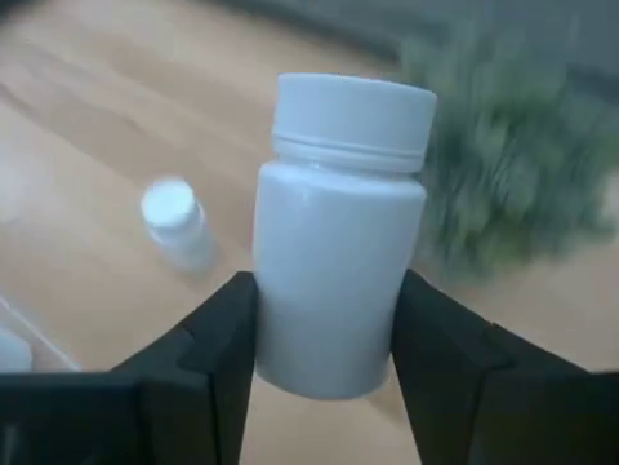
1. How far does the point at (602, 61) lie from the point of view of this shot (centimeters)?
43.1 cm
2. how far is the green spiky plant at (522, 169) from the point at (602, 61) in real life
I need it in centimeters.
32.1 cm
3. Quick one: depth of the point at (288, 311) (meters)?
0.090 m
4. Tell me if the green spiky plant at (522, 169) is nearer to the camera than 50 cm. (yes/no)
yes
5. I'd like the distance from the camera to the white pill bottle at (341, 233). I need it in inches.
3.3 in
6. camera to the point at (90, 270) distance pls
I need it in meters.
0.316 m
